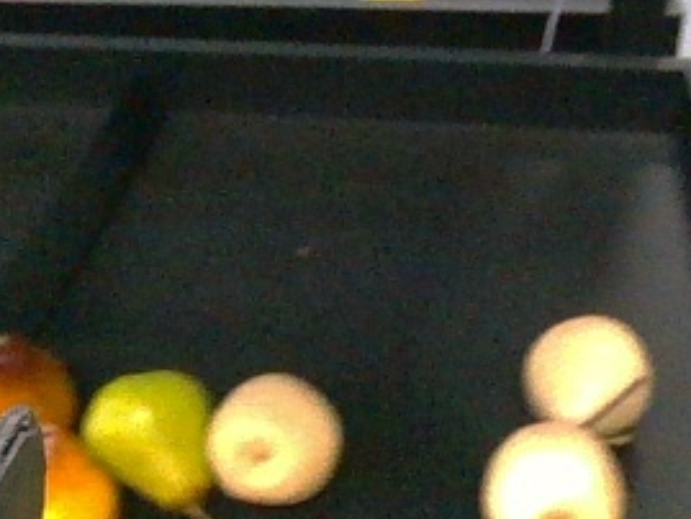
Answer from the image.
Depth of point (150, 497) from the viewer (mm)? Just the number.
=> 629
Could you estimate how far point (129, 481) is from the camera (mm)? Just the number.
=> 630
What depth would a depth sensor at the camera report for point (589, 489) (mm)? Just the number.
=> 560
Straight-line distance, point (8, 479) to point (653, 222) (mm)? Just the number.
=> 839
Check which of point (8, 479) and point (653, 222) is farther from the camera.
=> point (653, 222)
